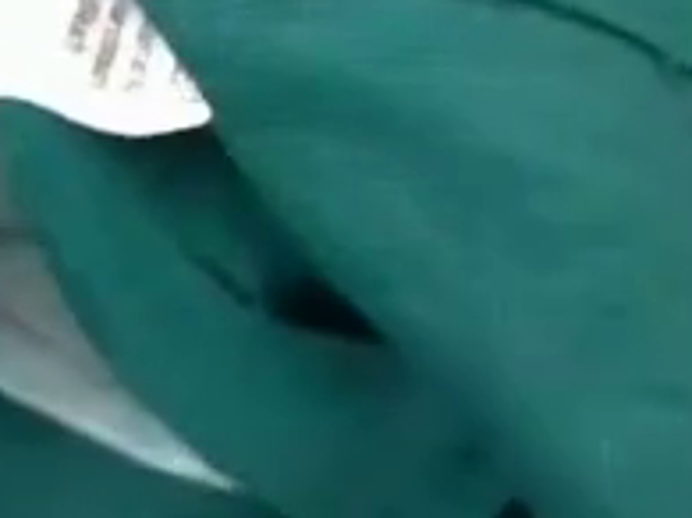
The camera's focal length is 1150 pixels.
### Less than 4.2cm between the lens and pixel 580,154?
no

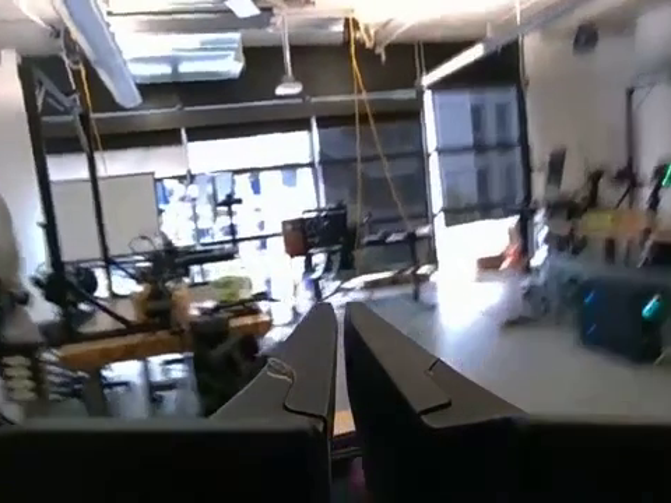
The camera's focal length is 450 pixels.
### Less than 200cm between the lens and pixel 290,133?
no

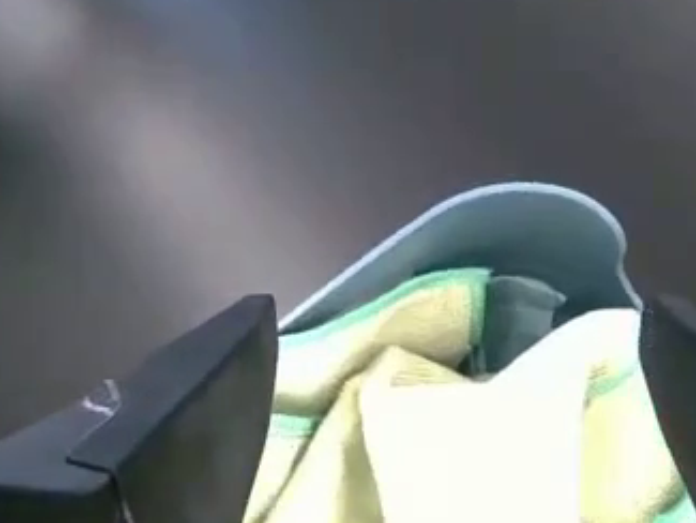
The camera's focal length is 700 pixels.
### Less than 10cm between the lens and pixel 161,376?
yes

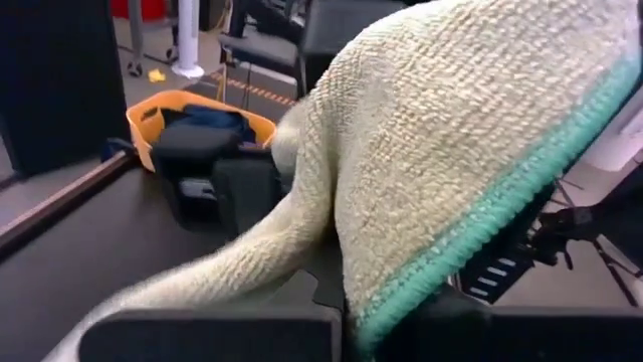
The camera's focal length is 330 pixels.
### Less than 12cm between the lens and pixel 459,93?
yes

